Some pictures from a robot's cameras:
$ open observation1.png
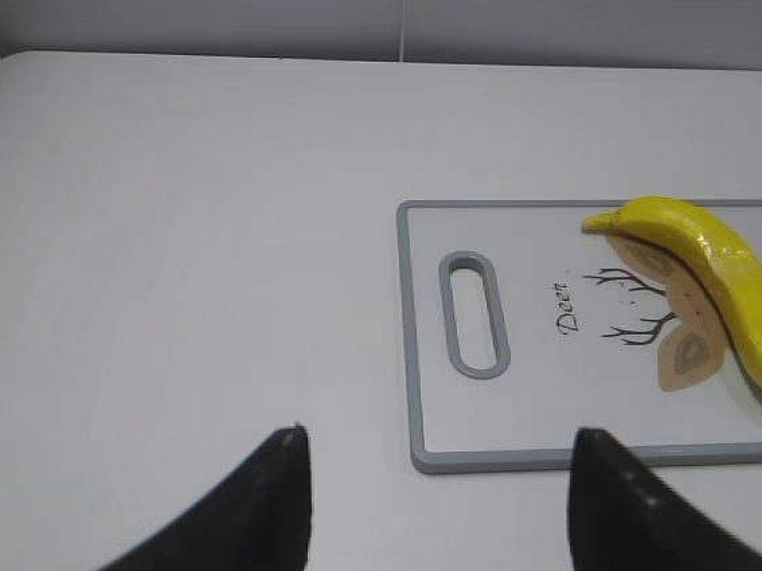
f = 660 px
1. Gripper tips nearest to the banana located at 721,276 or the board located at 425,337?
the board
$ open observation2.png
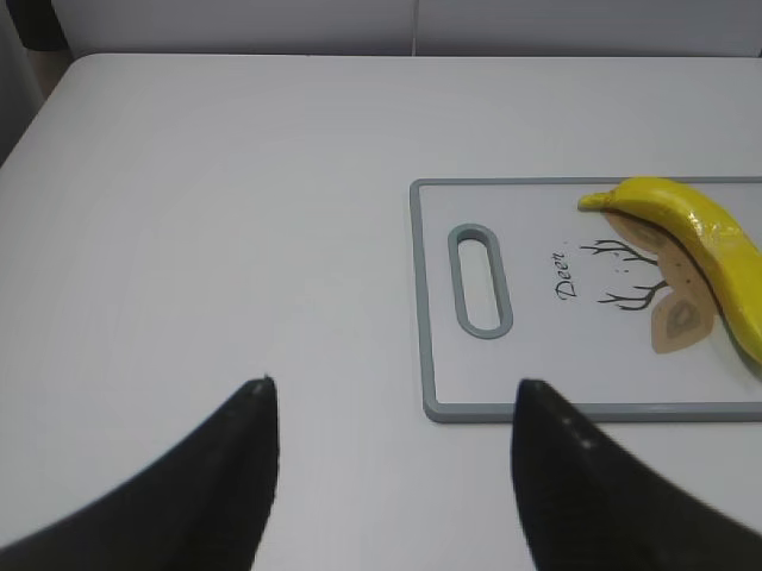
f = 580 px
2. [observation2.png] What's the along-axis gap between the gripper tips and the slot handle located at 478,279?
31.4 cm
